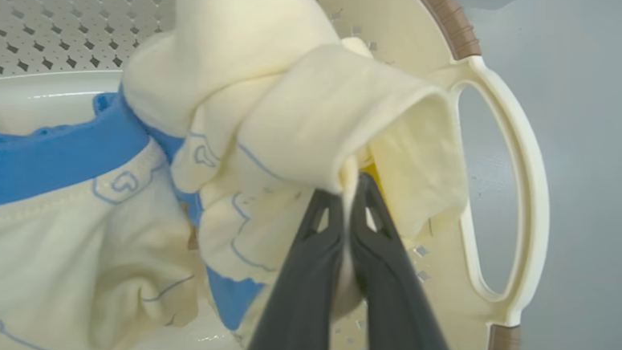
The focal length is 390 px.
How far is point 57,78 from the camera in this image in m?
0.222

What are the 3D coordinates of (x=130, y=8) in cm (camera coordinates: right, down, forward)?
(-8.6, -8.0, 18.9)

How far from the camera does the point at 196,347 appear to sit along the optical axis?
27.2 centimetres

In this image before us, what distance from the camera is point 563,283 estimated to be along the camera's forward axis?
418 mm

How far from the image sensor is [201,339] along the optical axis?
271 mm

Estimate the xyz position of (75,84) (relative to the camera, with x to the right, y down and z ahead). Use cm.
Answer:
(-13.1, -5.1, 22.6)

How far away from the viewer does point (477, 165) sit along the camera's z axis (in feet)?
1.274

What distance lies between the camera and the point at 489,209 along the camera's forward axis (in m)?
0.387

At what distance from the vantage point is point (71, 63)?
219mm

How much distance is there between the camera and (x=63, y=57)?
8.40 inches

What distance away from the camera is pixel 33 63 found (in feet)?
0.697

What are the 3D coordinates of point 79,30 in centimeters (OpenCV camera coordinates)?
(-11.5, -7.2, 19.8)
